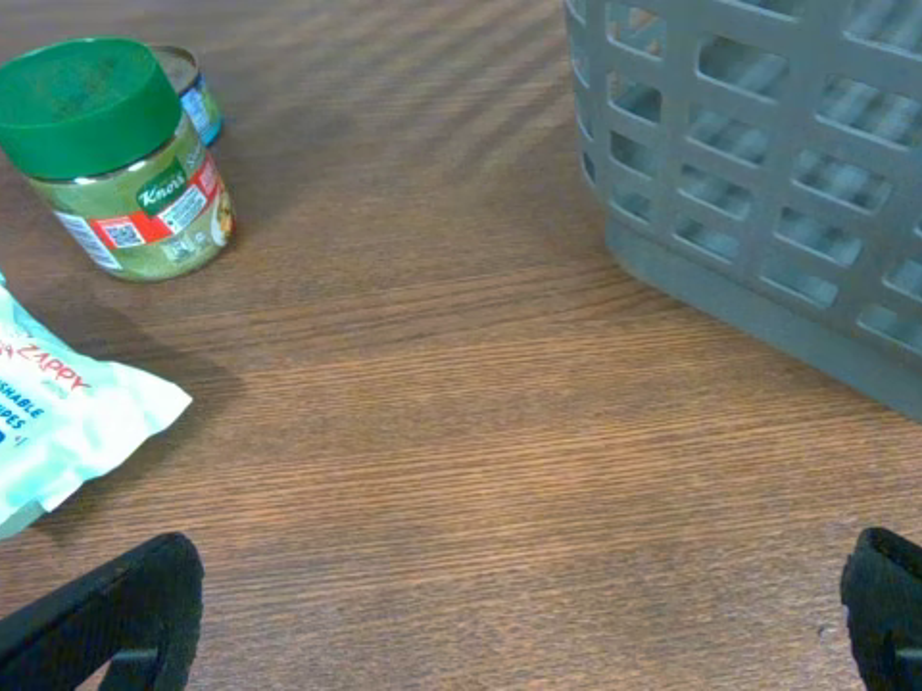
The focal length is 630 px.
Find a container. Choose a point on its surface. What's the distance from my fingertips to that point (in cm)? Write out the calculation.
Where the fingertips would meet: pixel (539, 566), depth: about 9.5 cm
Container: pixel (75, 106), depth: about 23.1 cm
Forward = object depth - fingertip depth = 23.1 - 9.5 = 13.6 cm
Right of the fingertips: about -17.5 cm
Down from the fingertips: about -12.4 cm
Total distance = sqrt(forward^2 + right^2 + down^2) = sqrt(13.6^2 + (-17.5)^2 + (-12.4)^2) = 25.4 cm
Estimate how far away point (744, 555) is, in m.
0.21
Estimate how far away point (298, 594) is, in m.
0.20
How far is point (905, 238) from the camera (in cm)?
17.5
